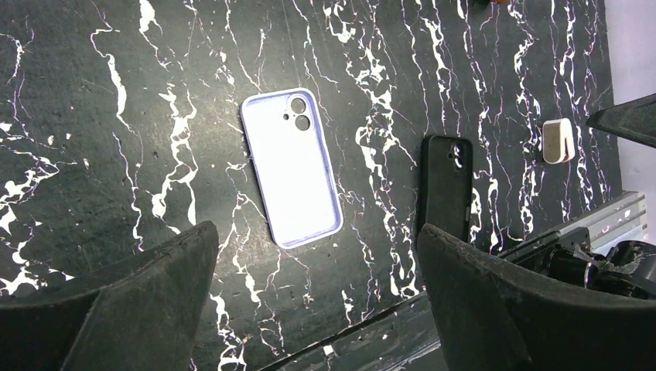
Q1. Quick check: width of the phone case at (290, 156) (millimeters)? Number only.
A1. 75

Q2. What is the maximum extent of the phone case at (290, 156) (millimeters)? Number only.
A2. 154

